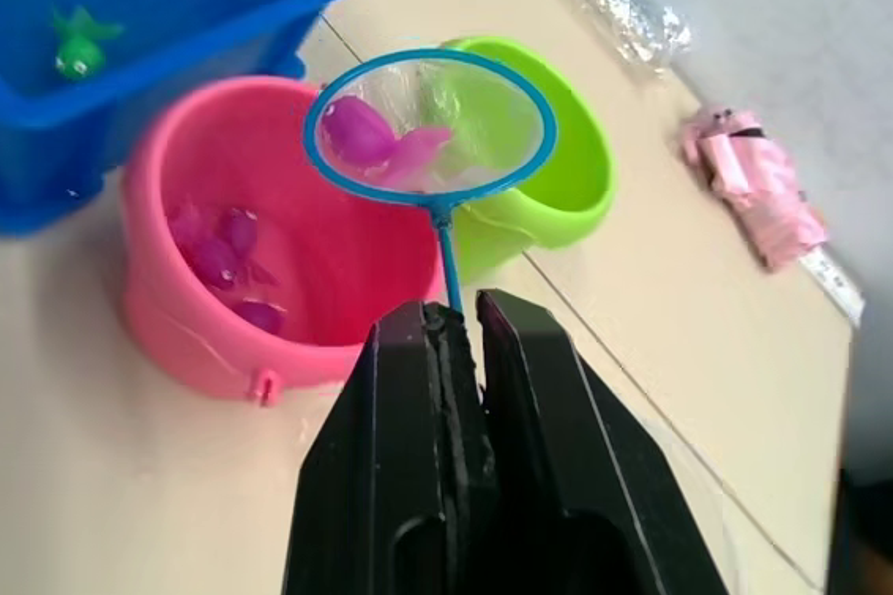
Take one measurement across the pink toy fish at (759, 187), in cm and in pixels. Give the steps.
True size ≈ 17.6 cm
Edge pixels: (701, 110), (807, 251)
Size in the image = √((807 - 701)² + (251 - 110)²) = 176 px
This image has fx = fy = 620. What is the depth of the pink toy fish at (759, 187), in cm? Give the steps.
Depth = focal length × true size / size in the image = 620 × 17.6 / 176 = 62.0 cm
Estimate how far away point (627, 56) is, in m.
0.605
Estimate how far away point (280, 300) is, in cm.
27.9
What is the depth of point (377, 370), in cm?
7.0
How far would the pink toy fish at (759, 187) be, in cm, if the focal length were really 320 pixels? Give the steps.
Depth = focal length × true size / size in the image = 320 × 17.6 / 176 = 32.0 cm
